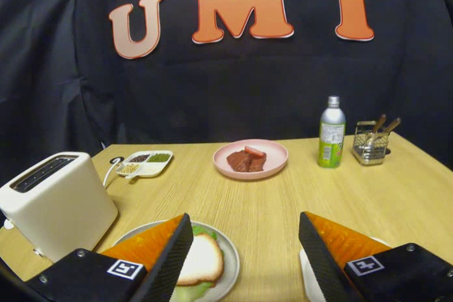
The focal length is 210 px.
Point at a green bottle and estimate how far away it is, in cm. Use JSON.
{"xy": [333, 120], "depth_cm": 47.8}
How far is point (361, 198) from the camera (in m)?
0.380
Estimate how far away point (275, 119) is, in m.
0.816
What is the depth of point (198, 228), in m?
0.313
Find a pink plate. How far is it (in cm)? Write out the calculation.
Position in the image: (273, 148)
Edge pixels: (213, 159), (286, 159)
Apparent size = 286 − 213 = 73 px
True size ≈ 20.7 cm
Depth = focal length × true size ÷ apparent size = 210 × 20.7 ÷ 73 = 59.5 cm
